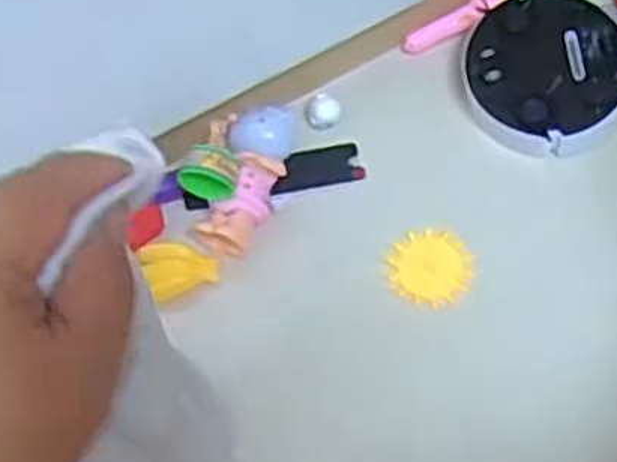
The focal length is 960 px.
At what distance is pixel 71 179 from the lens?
0.30 metres

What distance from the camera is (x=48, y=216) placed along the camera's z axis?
0.933ft

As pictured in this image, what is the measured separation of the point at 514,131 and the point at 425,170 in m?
0.10

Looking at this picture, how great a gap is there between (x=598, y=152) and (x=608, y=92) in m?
0.06

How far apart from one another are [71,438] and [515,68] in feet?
2.33

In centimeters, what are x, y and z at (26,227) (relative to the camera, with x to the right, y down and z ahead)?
(-7.7, -0.1, 27.7)

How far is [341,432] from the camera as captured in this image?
33.17 inches

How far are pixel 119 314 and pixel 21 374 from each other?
0.04 metres

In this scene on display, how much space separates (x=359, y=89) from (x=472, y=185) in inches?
5.99

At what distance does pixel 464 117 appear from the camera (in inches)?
36.01

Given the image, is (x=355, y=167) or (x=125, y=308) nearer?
(x=125, y=308)

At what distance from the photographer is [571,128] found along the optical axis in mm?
870

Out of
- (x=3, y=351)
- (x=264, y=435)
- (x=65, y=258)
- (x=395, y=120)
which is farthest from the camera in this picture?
(x=395, y=120)

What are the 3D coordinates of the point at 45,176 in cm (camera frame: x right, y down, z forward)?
(-7.5, -1.6, 29.1)

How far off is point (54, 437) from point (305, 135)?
679 mm

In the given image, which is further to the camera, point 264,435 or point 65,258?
point 264,435

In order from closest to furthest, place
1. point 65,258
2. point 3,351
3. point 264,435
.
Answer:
1. point 3,351
2. point 65,258
3. point 264,435

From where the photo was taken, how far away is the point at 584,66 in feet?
2.91

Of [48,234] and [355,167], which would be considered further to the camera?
[355,167]

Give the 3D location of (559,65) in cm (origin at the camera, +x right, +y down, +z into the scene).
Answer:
(23.6, -15.7, 88.5)

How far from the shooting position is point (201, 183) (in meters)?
0.81

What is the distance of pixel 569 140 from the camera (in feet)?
2.94

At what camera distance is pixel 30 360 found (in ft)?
0.86
